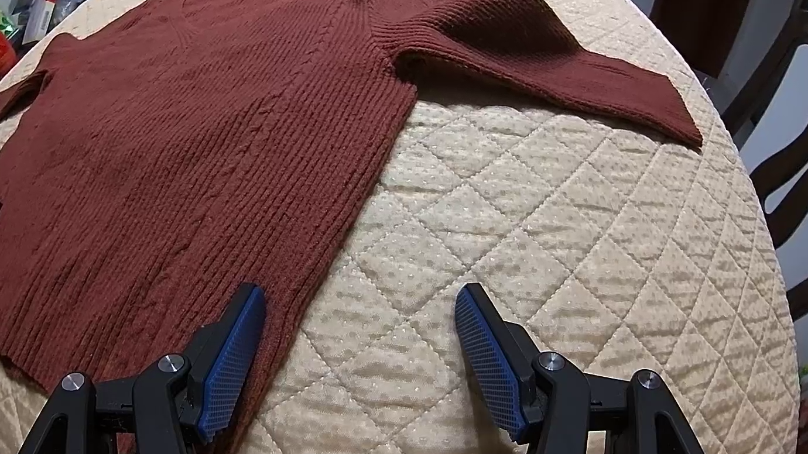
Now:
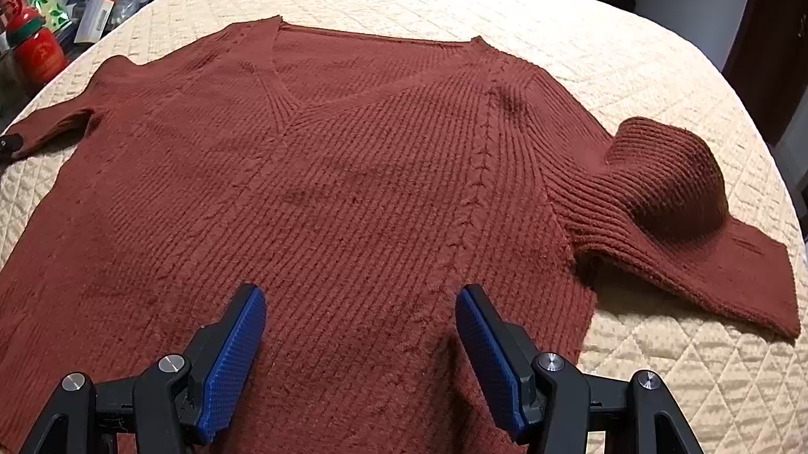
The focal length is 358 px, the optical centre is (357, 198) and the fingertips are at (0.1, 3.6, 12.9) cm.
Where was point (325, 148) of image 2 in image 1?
[213, 47]
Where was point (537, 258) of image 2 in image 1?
[358, 68]
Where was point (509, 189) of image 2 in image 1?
[342, 39]
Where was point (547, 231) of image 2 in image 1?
[366, 52]
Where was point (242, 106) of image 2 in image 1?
[158, 41]
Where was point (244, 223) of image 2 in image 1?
[152, 97]
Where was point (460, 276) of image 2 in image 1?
[296, 86]
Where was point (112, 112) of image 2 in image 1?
[61, 69]
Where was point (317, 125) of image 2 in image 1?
[209, 38]
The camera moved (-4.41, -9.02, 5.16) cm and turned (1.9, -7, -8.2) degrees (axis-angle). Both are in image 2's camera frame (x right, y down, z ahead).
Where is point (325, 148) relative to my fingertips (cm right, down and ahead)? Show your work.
Match in image 1: (213, 47)
Lens distortion: too large to triangulate
Depth by eye: about 19.8 cm
Right of the camera = (x - centre x) * depth / focal length = (325 - 357) * 19.8 / 358 = -1.8 cm
Down from the camera = (y - centre y) * depth / focal length = (148 - 198) * 19.8 / 358 = -2.8 cm
From the fingertips = (right, down, depth) - fingertips = (-1.8, -2.8, 19.8) - (0.1, 3.6, 12.9) = (-1.9, -6.4, 6.9) cm
Would the fingertips close on that exact spot? no
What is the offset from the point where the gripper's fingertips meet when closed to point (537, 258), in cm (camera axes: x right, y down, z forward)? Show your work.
Match in image 1: (358, 68)
Lens distortion: too large to triangulate
Depth by eye: about 14.1 cm
Right of the camera: about 7.9 cm
Down from the camera: about 2.6 cm
From the fingertips = (right, down, depth) - fingertips = (7.9, 2.6, 14.1) - (0.1, 3.6, 12.9) = (7.8, -1.0, 1.2) cm
Would the fingertips close on that exact spot? no
